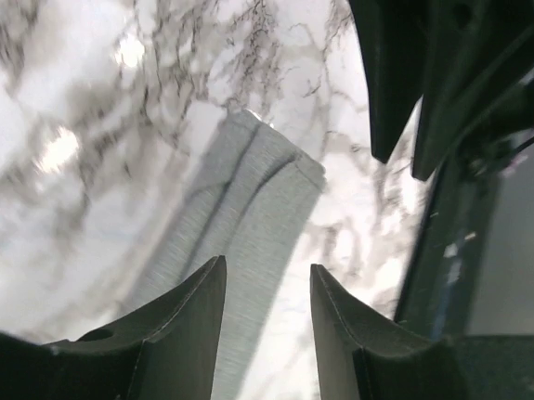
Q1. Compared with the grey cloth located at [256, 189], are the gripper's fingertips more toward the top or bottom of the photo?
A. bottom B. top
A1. A

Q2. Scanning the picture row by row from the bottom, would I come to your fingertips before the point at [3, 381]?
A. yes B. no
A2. B

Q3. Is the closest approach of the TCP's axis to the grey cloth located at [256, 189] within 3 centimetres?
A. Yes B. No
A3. B

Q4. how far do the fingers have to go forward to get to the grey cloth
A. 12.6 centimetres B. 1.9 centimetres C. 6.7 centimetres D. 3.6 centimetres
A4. A

